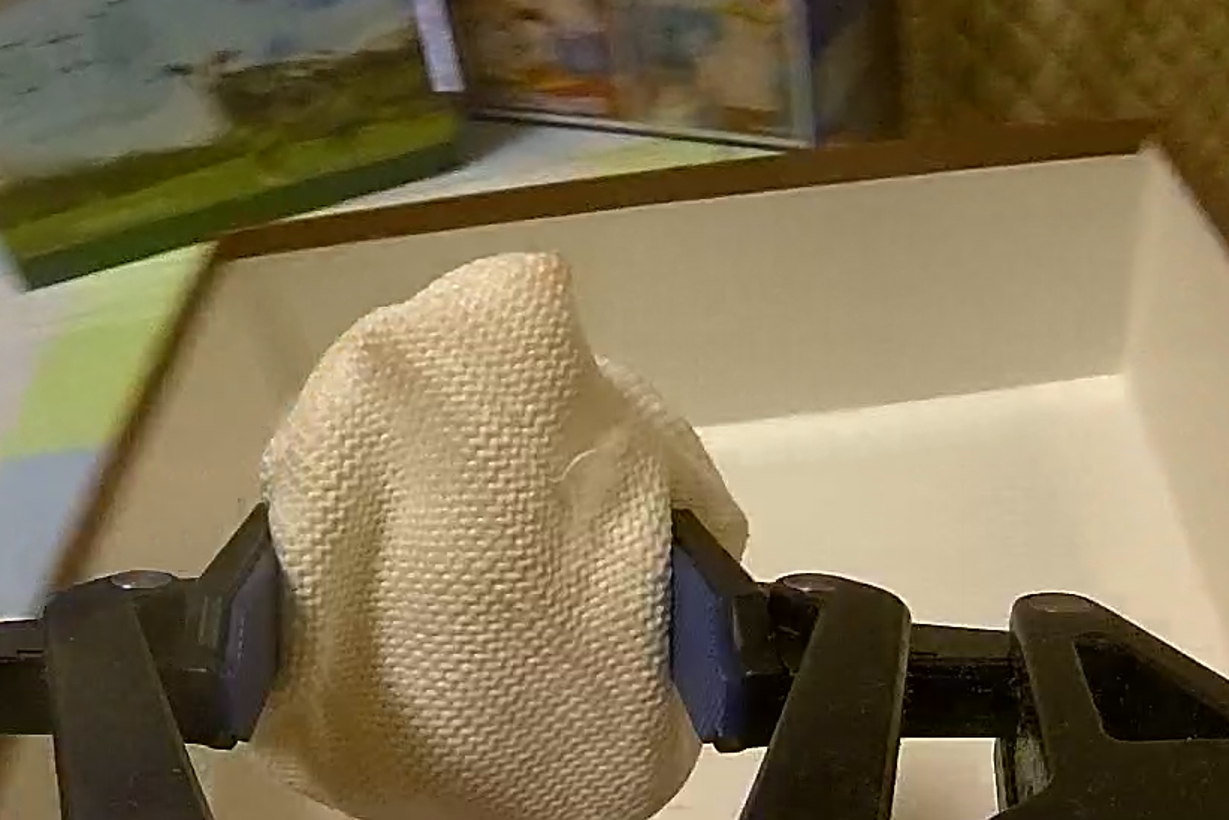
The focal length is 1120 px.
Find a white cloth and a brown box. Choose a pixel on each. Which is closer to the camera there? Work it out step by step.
White cloth: pixel (479, 578), depth ≈ 11.5 cm
Brown box: pixel (1226, 279), depth ≈ 28.8 cm
Comparison: 11.5 < 28.8
Closer: white cloth
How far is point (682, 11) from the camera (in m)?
0.560
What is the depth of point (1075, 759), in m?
0.062
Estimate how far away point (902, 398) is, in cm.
41.1
